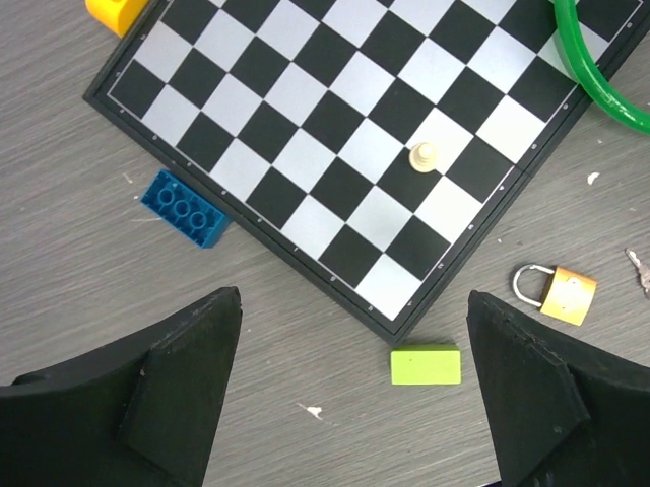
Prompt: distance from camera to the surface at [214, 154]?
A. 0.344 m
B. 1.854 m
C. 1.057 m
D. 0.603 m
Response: A.

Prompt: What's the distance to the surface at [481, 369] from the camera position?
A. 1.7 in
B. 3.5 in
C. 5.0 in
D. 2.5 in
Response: C.

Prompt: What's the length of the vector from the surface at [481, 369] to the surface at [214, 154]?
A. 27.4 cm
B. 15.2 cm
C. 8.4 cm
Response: A.

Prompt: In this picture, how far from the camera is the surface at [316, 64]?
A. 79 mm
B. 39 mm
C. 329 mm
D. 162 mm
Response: C.

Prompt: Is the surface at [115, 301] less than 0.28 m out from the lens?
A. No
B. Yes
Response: A.

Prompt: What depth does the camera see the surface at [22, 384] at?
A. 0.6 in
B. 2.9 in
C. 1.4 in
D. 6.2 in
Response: B.

